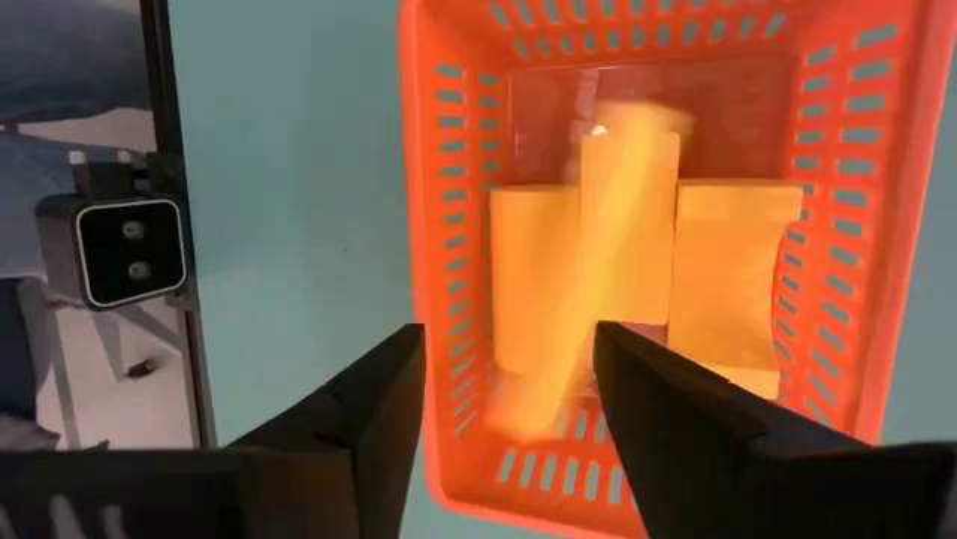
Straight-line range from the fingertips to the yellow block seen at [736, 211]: 7.0 centimetres.
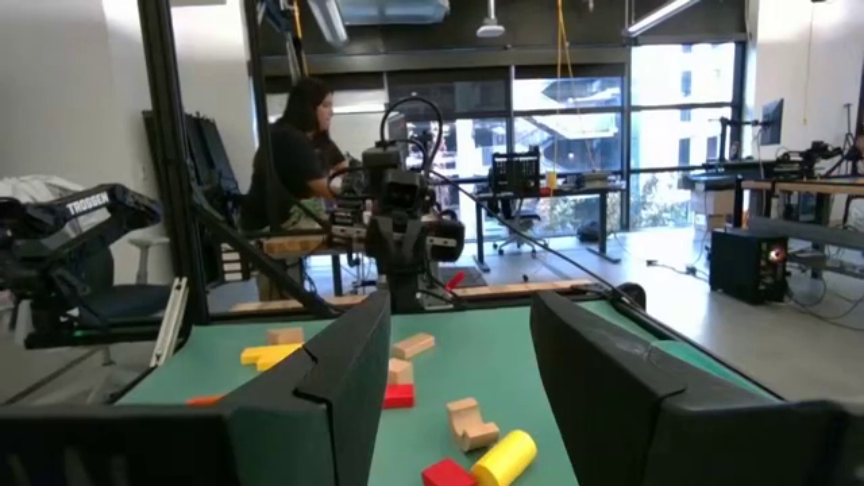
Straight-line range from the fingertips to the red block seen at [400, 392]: 42.5 centimetres.
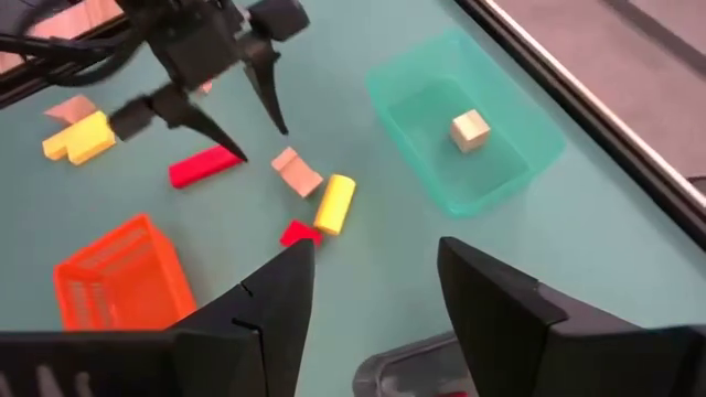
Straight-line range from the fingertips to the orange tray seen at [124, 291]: 41.7 centimetres.
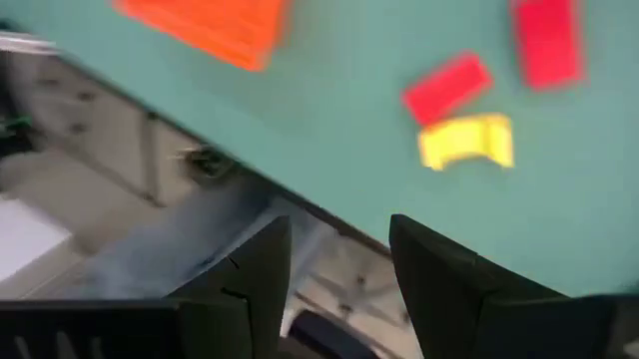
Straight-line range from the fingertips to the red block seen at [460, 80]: 18.9 centimetres.
